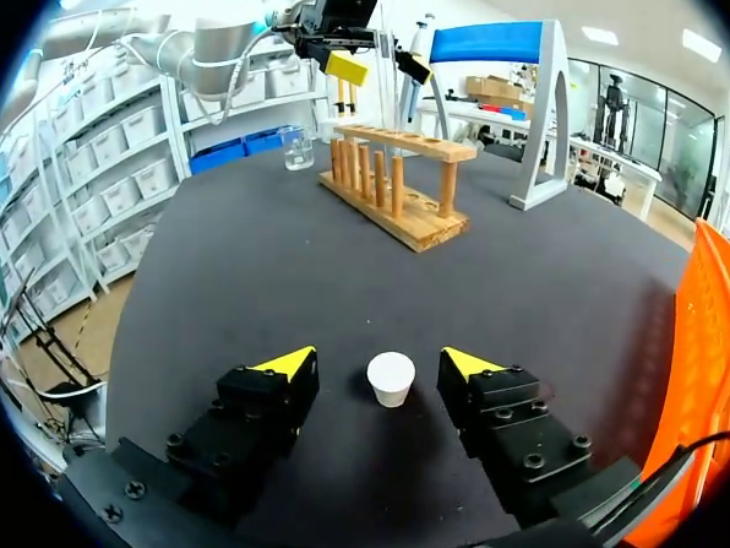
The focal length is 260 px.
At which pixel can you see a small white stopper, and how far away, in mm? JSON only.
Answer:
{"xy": [392, 378], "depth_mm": 108}

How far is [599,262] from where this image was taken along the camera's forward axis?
18.1 centimetres

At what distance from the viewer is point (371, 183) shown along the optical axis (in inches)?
12.63

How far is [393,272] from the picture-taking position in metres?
0.205

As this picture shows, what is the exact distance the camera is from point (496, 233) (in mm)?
237

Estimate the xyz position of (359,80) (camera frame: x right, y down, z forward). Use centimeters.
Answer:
(-0.7, -16.9, 18.1)

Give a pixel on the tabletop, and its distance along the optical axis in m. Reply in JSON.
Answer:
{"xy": [227, 253], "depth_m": 0.248}

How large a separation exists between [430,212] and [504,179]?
21.3 centimetres

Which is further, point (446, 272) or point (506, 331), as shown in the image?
point (446, 272)

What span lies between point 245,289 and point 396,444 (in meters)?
0.164

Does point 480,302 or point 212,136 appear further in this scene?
point 212,136

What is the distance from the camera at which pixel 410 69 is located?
223 mm

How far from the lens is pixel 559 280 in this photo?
0.175 metres

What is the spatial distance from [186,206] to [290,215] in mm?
265

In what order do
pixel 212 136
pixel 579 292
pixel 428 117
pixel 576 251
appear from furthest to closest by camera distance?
pixel 428 117 → pixel 212 136 → pixel 576 251 → pixel 579 292

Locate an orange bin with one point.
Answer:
[718,378]

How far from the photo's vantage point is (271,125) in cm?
195.7

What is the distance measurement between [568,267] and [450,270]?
120mm

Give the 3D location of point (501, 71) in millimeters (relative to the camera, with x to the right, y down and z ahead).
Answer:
(2074, -3104, 2649)

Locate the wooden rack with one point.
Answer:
(392, 191)

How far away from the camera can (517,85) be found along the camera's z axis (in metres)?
2.841
